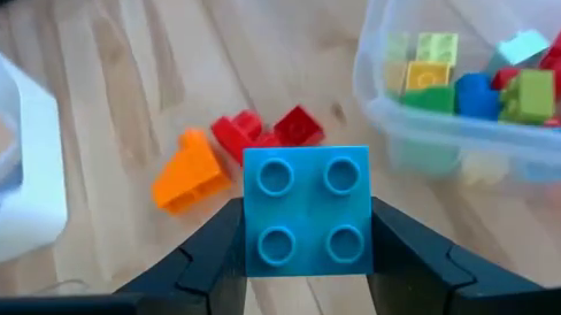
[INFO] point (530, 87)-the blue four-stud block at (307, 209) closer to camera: blue four-stud block at (307, 209)
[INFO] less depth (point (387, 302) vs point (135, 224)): point (387, 302)
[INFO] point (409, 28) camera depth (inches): 13.9
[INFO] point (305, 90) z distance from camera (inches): 14.0
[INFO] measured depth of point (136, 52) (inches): 16.6
